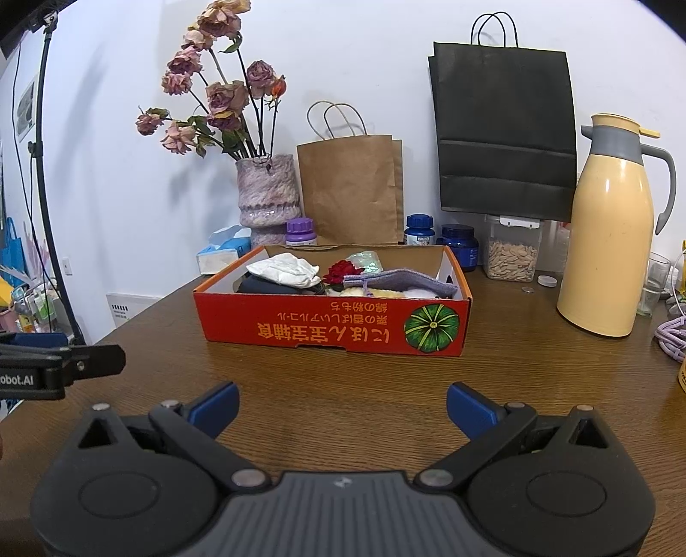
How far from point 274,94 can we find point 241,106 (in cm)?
10.1

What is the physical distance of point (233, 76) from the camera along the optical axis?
1.959 ft

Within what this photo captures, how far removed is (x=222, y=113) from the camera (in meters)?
0.454

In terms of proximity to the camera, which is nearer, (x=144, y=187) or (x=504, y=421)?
(x=504, y=421)

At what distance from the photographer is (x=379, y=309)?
327 millimetres

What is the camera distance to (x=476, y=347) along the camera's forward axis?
13.91 inches

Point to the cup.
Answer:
(682, 377)

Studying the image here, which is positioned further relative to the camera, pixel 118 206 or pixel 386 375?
pixel 118 206

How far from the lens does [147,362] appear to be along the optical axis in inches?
13.85

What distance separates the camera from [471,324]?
1.334ft

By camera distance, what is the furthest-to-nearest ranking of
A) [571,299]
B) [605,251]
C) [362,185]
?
[362,185] → [571,299] → [605,251]

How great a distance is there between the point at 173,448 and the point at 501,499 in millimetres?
76

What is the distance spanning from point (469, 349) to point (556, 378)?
111mm

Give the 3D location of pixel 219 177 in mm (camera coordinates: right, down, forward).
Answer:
(-322, -342, 731)

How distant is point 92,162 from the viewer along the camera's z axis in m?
0.823

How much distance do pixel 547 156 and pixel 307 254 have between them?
46.5 centimetres

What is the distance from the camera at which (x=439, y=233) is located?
643mm

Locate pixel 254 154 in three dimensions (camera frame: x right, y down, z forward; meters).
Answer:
(-0.180, -0.313, 0.571)
